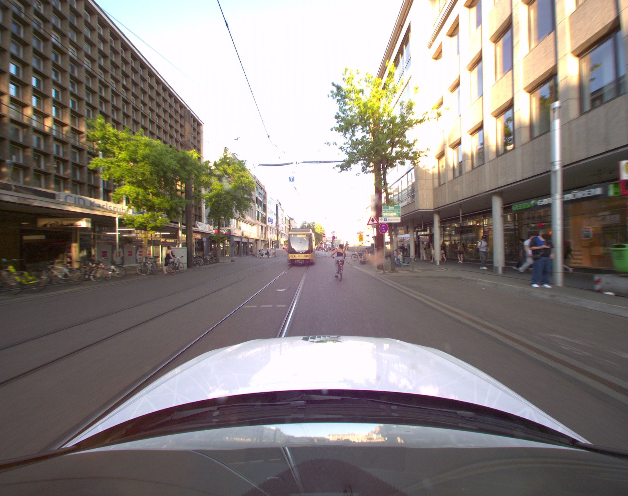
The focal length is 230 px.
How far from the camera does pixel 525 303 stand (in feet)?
19.9

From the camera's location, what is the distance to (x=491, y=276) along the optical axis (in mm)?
10100

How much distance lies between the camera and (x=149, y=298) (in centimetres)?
776

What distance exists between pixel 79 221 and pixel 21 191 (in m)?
2.37

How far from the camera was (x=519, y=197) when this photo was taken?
40.8ft

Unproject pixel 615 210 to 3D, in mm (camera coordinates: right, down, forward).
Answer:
(11606, -1397, 9174)

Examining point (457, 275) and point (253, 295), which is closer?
point (253, 295)

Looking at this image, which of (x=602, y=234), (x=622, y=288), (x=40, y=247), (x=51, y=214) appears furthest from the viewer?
(x=40, y=247)

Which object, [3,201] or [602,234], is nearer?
[3,201]

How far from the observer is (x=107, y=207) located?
585 inches

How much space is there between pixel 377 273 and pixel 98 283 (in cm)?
1386

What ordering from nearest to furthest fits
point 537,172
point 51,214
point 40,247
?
1. point 537,172
2. point 51,214
3. point 40,247

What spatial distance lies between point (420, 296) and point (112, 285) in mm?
12317

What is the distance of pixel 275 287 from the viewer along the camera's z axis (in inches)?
365

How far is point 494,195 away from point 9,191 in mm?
22744

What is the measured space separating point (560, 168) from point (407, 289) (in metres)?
6.49

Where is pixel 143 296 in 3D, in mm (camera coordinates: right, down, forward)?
(-5995, 1672, 8063)

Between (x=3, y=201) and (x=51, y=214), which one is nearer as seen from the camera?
(x=3, y=201)

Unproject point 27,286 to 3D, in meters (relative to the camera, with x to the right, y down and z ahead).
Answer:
(-10.23, 1.39, 8.27)

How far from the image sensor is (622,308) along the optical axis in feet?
16.0

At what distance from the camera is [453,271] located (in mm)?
12526

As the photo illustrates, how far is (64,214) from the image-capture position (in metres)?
12.5

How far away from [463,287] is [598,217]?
353 inches
